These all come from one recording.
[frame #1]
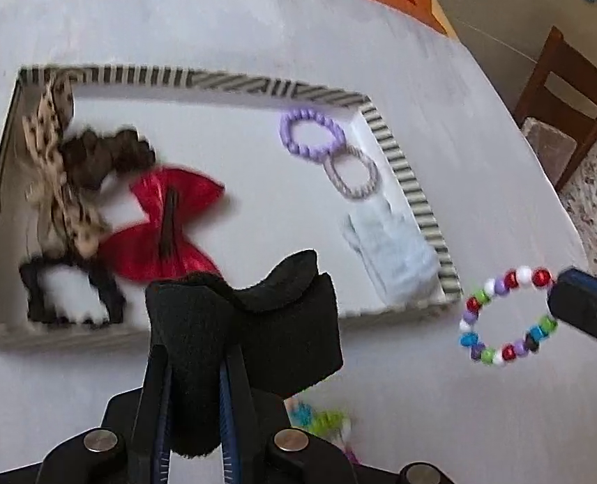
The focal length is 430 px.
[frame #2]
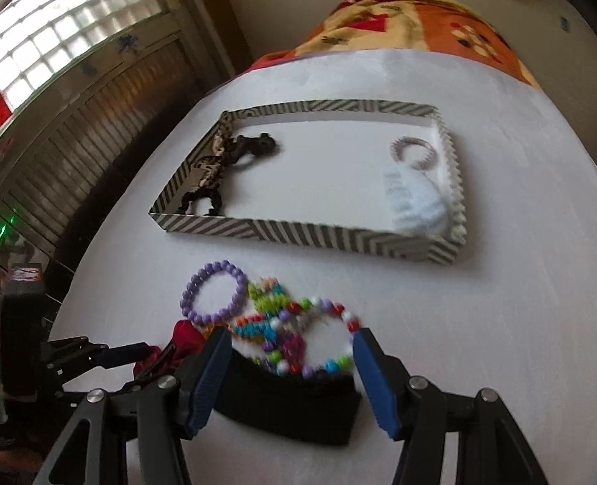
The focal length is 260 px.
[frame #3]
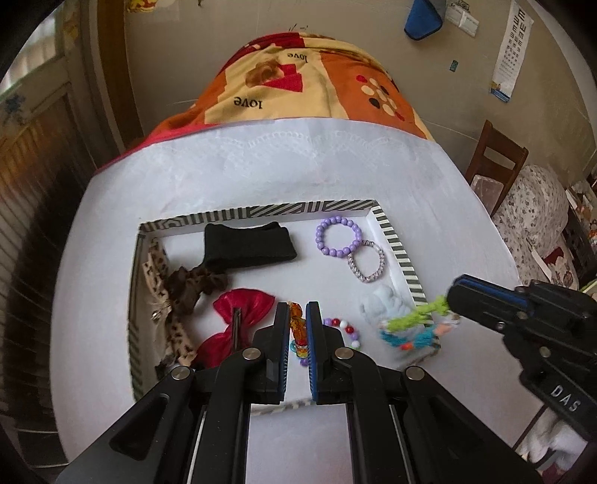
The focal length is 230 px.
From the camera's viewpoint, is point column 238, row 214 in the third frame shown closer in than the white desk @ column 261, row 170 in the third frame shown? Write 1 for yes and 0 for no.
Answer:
1
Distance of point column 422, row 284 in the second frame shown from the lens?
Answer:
0.189 m
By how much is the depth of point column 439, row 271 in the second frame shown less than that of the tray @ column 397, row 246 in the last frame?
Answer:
0.092 m
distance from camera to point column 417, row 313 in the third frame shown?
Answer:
0.130 m
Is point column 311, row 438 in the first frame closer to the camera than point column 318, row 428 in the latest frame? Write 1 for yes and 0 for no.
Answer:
1
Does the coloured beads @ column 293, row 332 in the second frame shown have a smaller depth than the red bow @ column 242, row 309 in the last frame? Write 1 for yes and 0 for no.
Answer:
1
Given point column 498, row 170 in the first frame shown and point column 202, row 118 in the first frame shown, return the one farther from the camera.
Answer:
Point column 498, row 170 in the first frame shown
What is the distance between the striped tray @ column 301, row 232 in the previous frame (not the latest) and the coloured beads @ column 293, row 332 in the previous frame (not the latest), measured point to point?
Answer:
0.081 m
